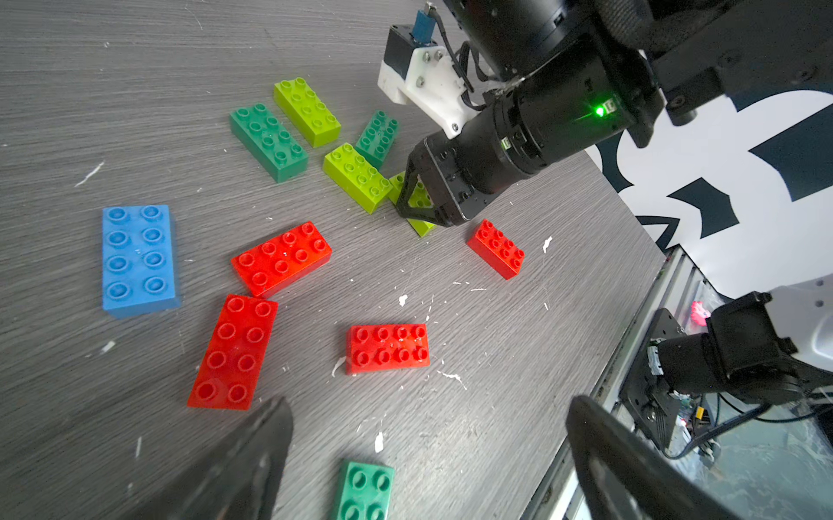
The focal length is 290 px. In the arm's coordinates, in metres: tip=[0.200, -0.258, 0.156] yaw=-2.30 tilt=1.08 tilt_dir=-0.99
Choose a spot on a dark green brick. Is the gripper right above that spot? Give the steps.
Dark green brick: pixel (365, 490)
Going straight down, the gripper lands at: (334, 428)
Gap right in the picture ≈ 0.020 m
Gap up in the picture ≈ -0.032 m
Picture right, in the arm's axes = (cos(yaw), sin(yaw)) = (cos(-2.30), sin(-2.30)) = (-0.666, -0.746)
Picture up, in the arm's axes = (-sin(yaw), cos(yaw)) = (0.746, -0.666)
Move = gap right × picture right + gap up × picture up = 0.020 × (-0.666, -0.746) + (-0.032) × (0.746, -0.666) = (-0.037, 0.006) m
Target = tip + move = (0.200, -0.258) + (-0.037, 0.006) = (0.163, -0.252) m
Distance to move = √((-0.037)² + 0.006²) = 0.037 m
Lined up (within 0.02 m)? 0.037 ≥ 0.02, so no
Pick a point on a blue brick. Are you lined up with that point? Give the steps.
Blue brick: pixel (138, 258)
Going straight down, the gripper lands at: (334, 428)
Gap right in the picture ≈ -0.136 m
Gap up in the picture ≈ 0.082 m
Picture right, in the arm's axes = (cos(yaw), sin(yaw)) = (cos(-2.30), sin(-2.30)) = (-0.666, -0.746)
Picture up, in the arm's axes = (-sin(yaw), cos(yaw)) = (0.746, -0.666)
Move = gap right × picture right + gap up × picture up = -0.136 × (-0.666, -0.746) + 0.082 × (0.746, -0.666) = (0.152, 0.047) m
Target = tip + move = (0.200, -0.258) + (0.152, 0.047) = (0.352, -0.211) m
Distance to move = √(0.152² + 0.047²) = 0.159 m
Lined up (within 0.02 m)? 0.159 ≥ 0.02, so no
